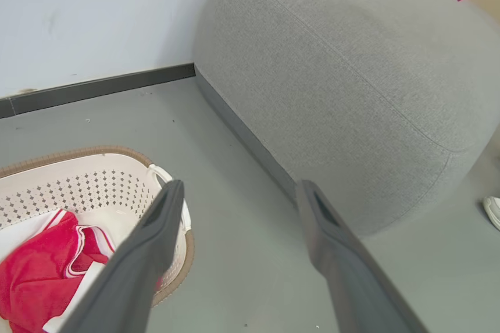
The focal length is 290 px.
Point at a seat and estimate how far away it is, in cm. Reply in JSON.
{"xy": [351, 74], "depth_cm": 41.3}
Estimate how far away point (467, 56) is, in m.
0.54
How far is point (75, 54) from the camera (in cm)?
54.2
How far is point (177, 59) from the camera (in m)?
0.72
